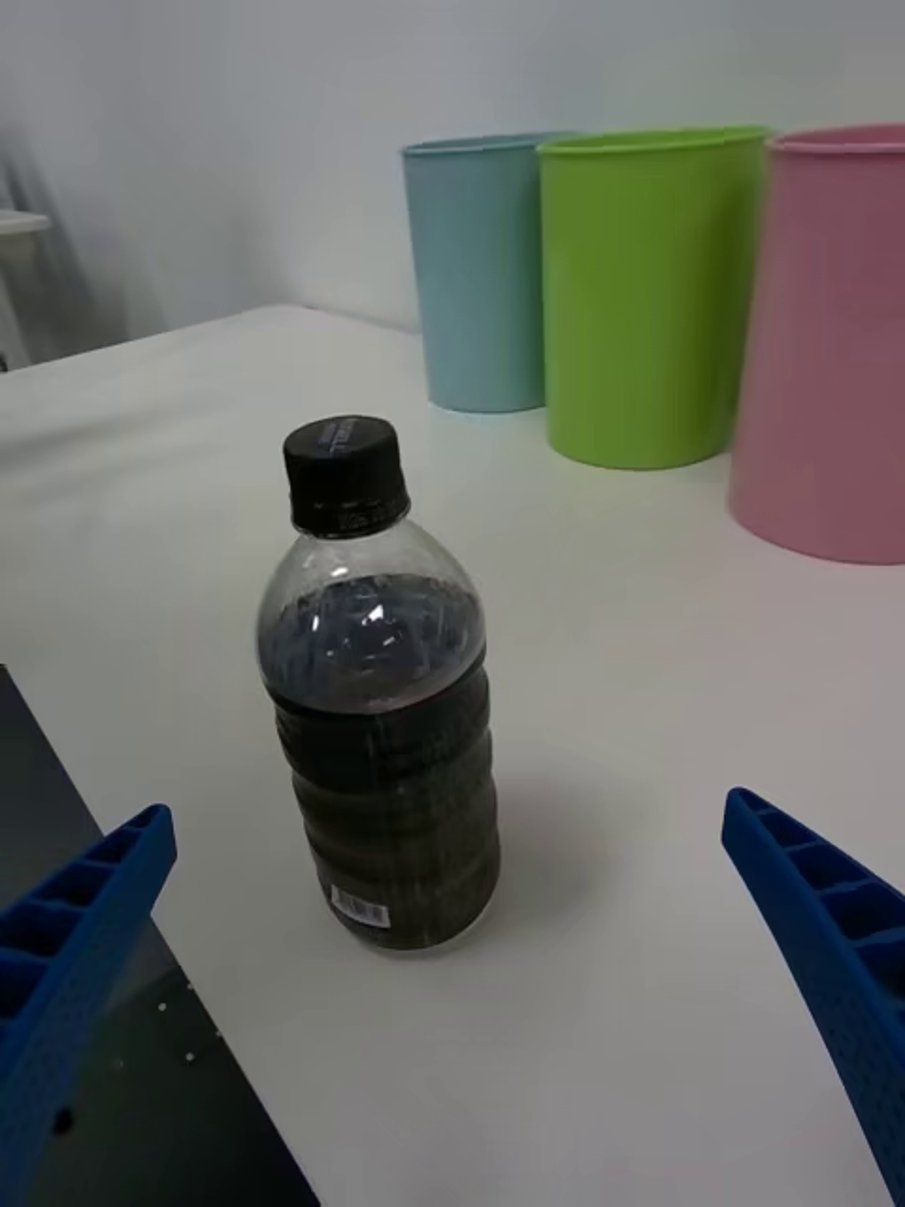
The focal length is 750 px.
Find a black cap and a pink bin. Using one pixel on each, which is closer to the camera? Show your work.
Black cap: pixel (344, 476), depth ≈ 18.4 cm
Pink bin: pixel (821, 421), depth ≈ 41.9 cm
Compare the depths: 18.4 < 41.9
Answer: black cap
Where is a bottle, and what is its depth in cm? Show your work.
Location: (372, 661)
Edges: (268, 690), (484, 675)
Size in the image = √((484 − 268)² + (690 − 675)²) = 217 px
Real size ≈ 6.2 cm
Depth = focal length × real size ÷ size in the image = 750 × 6.2 ÷ 217 = 21.4 cm
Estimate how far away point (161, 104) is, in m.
1.189
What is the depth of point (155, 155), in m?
1.274
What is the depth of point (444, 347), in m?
0.695
